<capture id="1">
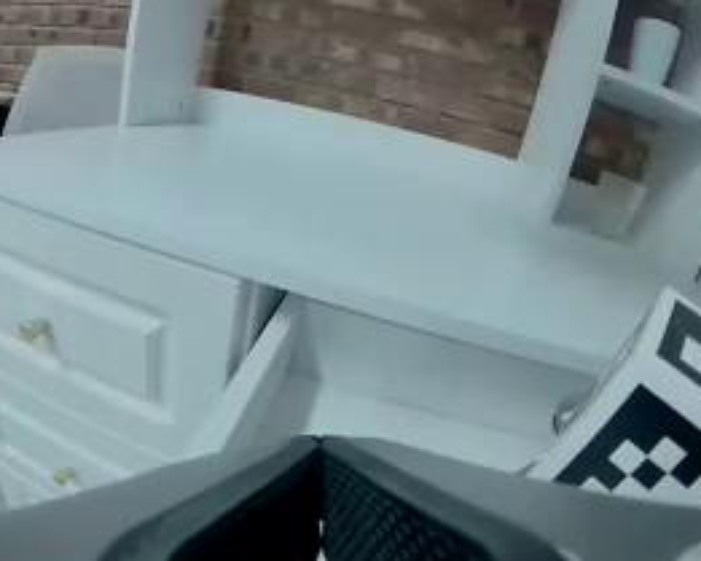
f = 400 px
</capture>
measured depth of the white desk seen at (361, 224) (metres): 0.38
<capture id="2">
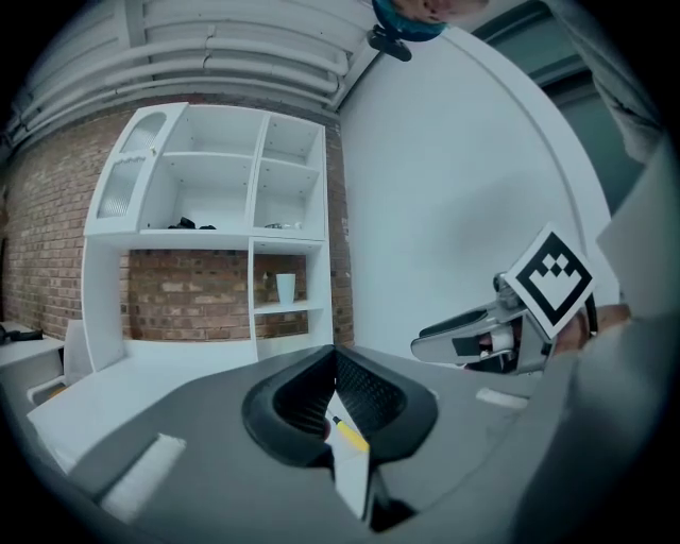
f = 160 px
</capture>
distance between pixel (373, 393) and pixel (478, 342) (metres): 0.12
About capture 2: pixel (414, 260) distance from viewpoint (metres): 0.68
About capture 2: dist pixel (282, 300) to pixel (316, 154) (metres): 0.74
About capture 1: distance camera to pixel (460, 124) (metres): 0.83
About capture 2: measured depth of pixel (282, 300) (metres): 0.64
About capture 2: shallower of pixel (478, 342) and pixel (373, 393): pixel (373, 393)
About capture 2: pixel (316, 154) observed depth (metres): 0.72
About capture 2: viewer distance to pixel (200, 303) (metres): 0.65
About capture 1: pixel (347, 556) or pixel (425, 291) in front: pixel (347, 556)
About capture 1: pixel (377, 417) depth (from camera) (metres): 0.35
